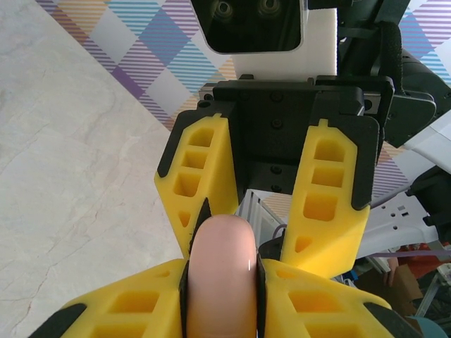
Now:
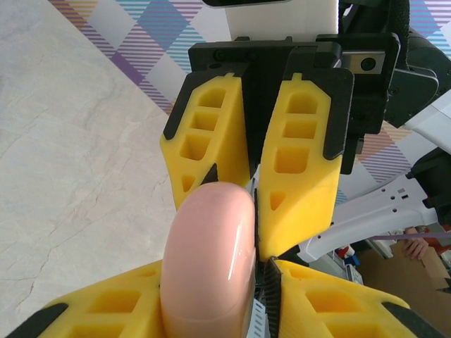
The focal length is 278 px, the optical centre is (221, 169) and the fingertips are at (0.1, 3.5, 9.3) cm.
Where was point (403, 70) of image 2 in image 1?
[400, 96]
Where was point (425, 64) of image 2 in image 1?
[422, 88]
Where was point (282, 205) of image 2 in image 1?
[308, 249]
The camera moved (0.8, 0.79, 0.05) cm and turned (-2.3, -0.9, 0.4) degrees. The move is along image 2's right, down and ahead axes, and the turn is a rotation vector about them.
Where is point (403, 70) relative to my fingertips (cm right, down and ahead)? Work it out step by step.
Same point in image 1: (400, 96)
Lens distortion: small
With the camera's turn undone = (400, 96) rotated by (2.3, 0.9, -0.4) degrees = (408, 82)
Parallax in y = 82 - 70 = 12 px
Pixels from centre = 82 - 169 = -87 px
Depth = (focal length * move down - pixels from centre * move ahead) / parallax = (278 * 0.79 - (-87) * 0.05) / 12 = (219.62 - (-4.35)) / 12 = 223.97 / 12 = 18.7 cm
Right of the camera ≈ 12.4 cm
Down from the camera ≈ -6.8 cm
From the fingertips = (right, down, depth) - fingertips = (12.4, -6.8, 18.7) - (0.1, 3.5, 9.3) = (12.3, -10.3, 9.4) cm
Between the fingers? no
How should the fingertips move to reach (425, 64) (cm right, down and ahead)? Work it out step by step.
Same point in image 1: (422, 88)
Lens distortion: small
With the camera's turn undone = (422, 88) rotated by (2.3, 0.9, -0.4) degrees = (431, 73)
Parallax in y = 73 - 64 = 9 px, too small to triangulate
Depth ≈ 19.4 cm
Right of the camera ≈ 14.5 cm
Down from the camera ≈ -7.5 cm
From the fingertips = (right, down, depth) - fingertips = (14.5, -7.5, 19.4) - (0.1, 3.5, 9.3) = (14.4, -11.0, 10.1) cm
Between the fingers? no
